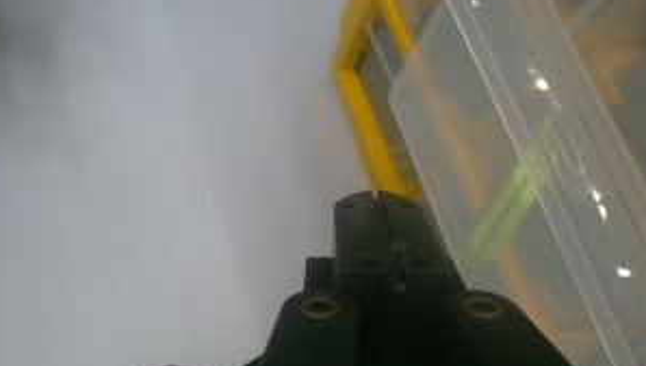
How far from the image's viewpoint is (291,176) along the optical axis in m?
0.389

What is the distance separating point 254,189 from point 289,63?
0.124m

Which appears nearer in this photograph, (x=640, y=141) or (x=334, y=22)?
(x=640, y=141)

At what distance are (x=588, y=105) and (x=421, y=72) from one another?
0.124 meters

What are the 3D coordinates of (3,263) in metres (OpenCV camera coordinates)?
(-0.219, 0.055, 0.320)

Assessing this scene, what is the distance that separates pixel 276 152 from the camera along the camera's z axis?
1.291 ft

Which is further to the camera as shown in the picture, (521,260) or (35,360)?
(35,360)

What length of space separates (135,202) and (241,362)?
14.2 cm

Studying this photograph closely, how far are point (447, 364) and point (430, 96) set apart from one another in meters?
0.247

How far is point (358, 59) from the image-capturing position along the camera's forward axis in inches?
15.57

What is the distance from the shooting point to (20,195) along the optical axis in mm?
338

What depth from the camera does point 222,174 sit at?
377 millimetres

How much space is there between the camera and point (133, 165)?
1.194ft

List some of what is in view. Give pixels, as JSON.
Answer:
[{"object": "clear drawer", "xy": [571, 144]}]

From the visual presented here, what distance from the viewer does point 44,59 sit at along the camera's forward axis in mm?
380

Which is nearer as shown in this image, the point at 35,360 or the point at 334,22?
the point at 35,360

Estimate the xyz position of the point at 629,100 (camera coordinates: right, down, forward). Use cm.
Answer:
(12.4, -3.3, 19.0)

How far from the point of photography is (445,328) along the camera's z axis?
73mm
